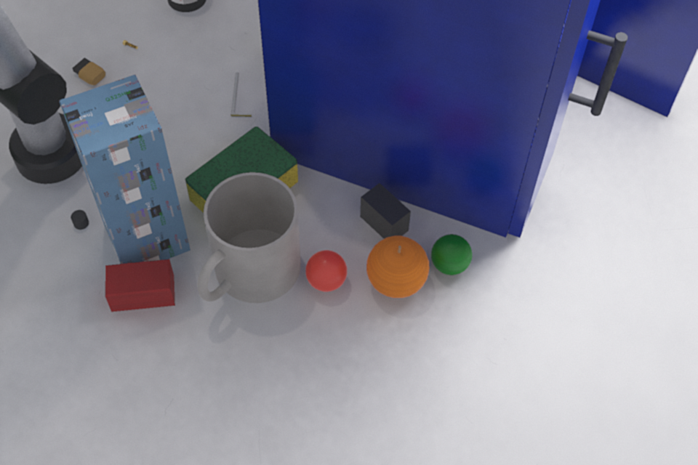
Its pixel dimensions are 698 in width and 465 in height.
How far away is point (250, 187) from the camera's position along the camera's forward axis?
1.015 m

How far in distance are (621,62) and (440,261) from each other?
331 mm

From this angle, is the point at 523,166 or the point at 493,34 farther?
the point at 523,166

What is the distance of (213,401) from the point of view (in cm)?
98.2

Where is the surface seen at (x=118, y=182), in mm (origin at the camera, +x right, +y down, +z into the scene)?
(-212, -46, 926)

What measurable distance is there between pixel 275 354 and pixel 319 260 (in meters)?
0.103

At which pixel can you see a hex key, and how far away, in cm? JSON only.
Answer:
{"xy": [234, 99], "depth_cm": 117.7}

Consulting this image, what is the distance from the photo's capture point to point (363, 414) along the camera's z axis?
3.202 ft

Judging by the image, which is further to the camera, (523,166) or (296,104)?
(296,104)

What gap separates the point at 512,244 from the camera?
108.0 cm

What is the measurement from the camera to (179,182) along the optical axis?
111.9cm

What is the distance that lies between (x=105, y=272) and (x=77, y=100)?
8.63 inches

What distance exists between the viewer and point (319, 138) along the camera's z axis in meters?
1.076

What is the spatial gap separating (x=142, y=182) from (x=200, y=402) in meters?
0.221

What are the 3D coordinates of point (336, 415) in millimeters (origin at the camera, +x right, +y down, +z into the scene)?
(-12, 177, 975)

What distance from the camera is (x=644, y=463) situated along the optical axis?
3.126 feet

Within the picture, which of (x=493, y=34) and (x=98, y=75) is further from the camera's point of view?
(x=98, y=75)

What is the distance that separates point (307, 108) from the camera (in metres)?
1.041
